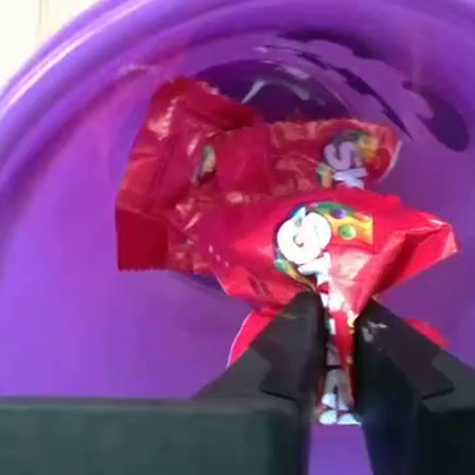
Input: What's the left-right, up-down, front-back correction to get the jaws on the shiny red candy at (327, 251)? Measure in millimetres.
Output: 3 left / 21 up / 9 back
Input: Check: the purple bucket at (31, 317) lies to the left of the end effector? Reply YES or NO.
Output: YES
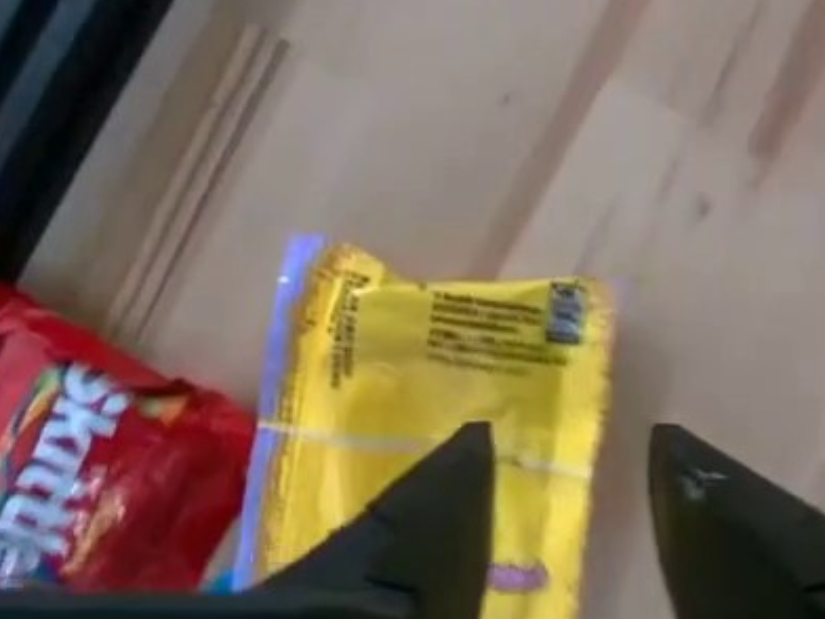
Input: What's the left-right, up-down, front-back correction to get the jaws on the red packet at (51, 472)? Measure in millimetres.
Output: 104 left / 16 down / 22 forward
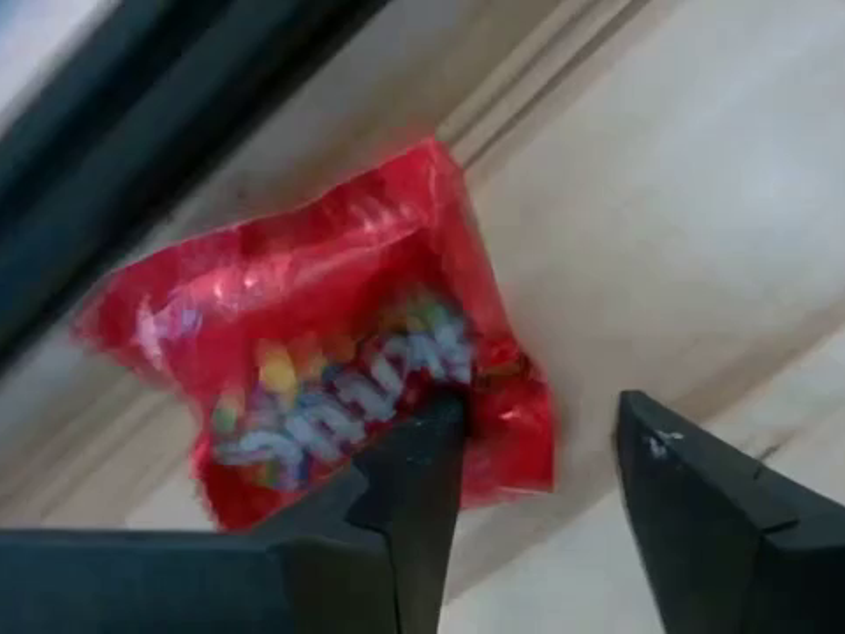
Input: What's the left-right, up-down, front-back correction to get the jaws on the red candy at (324, 360)? Measure in millimetres.
Output: 39 left / 16 up / 8 back
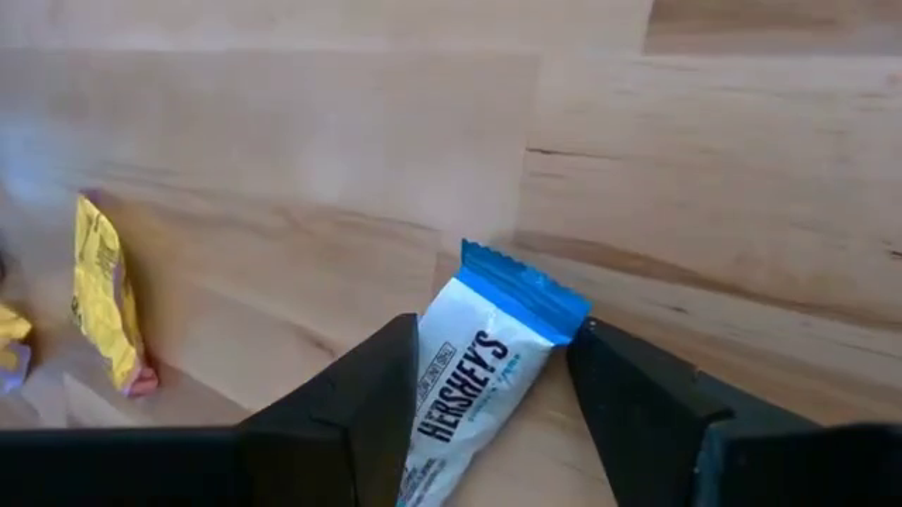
Input: What's the left-right, up-down, front-back correction to get the jaws on the light-blue candy at (472, 380)? Measure in millimetres.
Output: 8 left / 5 down / 12 back
